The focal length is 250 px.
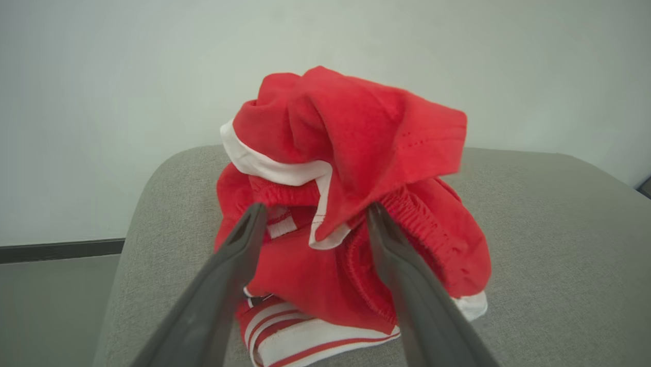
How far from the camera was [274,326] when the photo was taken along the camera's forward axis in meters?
0.141

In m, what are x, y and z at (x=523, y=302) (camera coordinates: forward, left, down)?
(0.209, -0.175, 0.104)

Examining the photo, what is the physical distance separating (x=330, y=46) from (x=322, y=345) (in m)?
0.398

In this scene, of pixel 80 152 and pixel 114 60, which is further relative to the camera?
pixel 80 152

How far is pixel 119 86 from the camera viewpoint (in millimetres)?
367

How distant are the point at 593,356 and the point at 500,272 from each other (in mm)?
92

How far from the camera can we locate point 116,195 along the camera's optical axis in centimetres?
48.1

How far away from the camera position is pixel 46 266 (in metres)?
0.492

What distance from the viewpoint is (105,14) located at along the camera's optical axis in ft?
1.024

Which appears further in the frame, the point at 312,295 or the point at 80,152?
the point at 80,152

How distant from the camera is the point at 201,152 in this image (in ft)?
1.038

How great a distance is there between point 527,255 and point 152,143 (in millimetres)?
559

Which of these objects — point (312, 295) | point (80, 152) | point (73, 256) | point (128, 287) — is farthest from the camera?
point (73, 256)

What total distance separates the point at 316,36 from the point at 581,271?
0.442 meters

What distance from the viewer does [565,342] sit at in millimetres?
186

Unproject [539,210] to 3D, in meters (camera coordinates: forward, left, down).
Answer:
(0.322, -0.282, 0.035)

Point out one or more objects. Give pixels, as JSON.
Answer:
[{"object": "clothing", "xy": [356, 153]}]

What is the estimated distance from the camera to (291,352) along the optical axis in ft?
0.433
